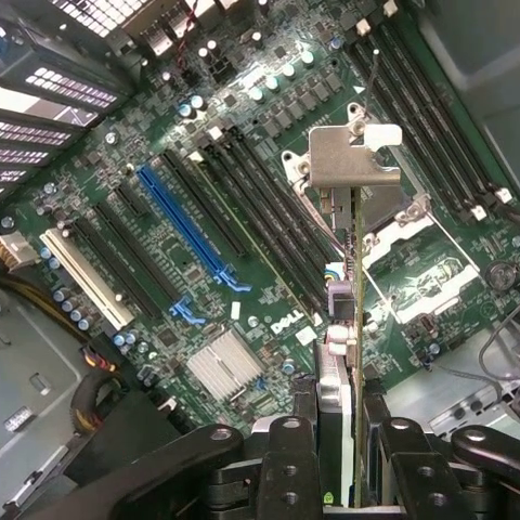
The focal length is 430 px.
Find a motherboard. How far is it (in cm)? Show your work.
Position in the image: (184, 238)
Opposite edges: (162, 55), (393, 385)
Size in pixels = sqrt((393 - 162)^2 + (385 - 55)^2) = 403 px
Physical size: about 29.1 cm
Depth = focal length * physical size / size in pixels = 430 * 29.1 / 403 = 31.0 cm
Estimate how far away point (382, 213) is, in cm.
30.6
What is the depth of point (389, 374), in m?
0.335
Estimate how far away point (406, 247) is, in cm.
31.4
